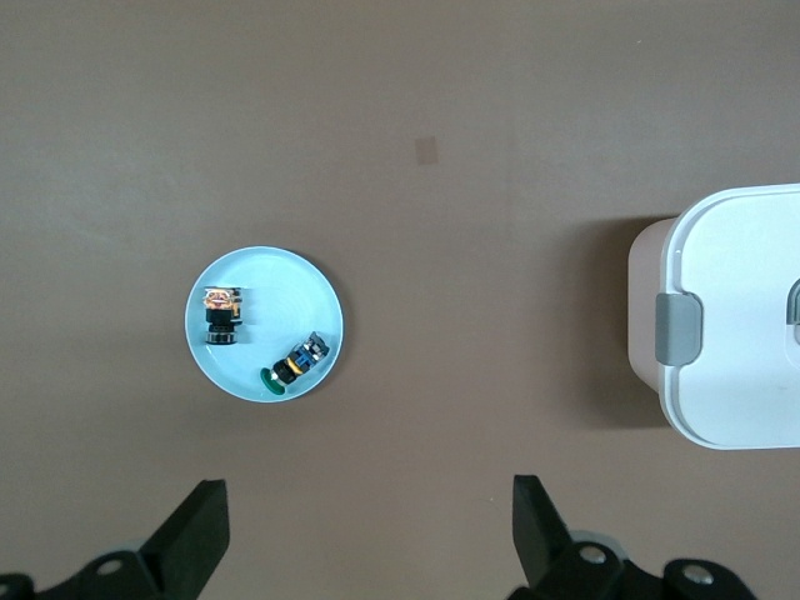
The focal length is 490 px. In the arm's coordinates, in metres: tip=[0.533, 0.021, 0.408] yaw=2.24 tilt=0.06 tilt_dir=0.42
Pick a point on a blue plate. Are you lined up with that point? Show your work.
Blue plate: at (290, 299)
Going straight down, the gripper lands at: (400, 306)
Offset right in the image ≈ -0.130 m
Offset up in the image ≈ 0.011 m
Image right, in the arm's axes = (cos(yaw), sin(yaw)) = (cos(2.24), sin(2.24)) = (-0.620, 0.784)
Image up, in the arm's axes = (-sin(yaw), cos(yaw)) = (-0.784, -0.620)
Move = offset right × image right + offset up × image up = -0.130 × (-0.620, 0.784) + 0.011 × (-0.784, -0.620) = (0.072, -0.109) m
Goal = tip + move = (0.533, 0.021) + (0.072, -0.109) = (0.605, -0.088) m
Length of the move = √(0.072² + (-0.109)²) = 0.131 m
Lined up (within 0.02 m)? 0.131 ≥ 0.02, so no
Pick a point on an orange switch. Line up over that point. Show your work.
Orange switch: at (223, 314)
Going straight down, the gripper lands at: (400, 306)
Offset right in the image ≈ -0.203 m
Offset up in the image ≈ -0.002 m
Image right, in the arm's axes = (cos(yaw), sin(yaw)) = (cos(2.24), sin(2.24)) = (-0.620, 0.784)
Image up, in the arm's axes = (-sin(yaw), cos(yaw)) = (-0.784, -0.620)
Move = offset right × image right + offset up × image up = -0.203 × (-0.620, 0.784) + (-0.002) × (-0.784, -0.620) = (0.127, -0.158) m
Goal = tip + move = (0.533, 0.021) + (0.127, -0.158) = (0.660, -0.137) m
Length of the move = √(0.127² + (-0.158)²) = 0.203 m
Lined up already (within 0.02 m)? 0.203 ≥ 0.02, so no
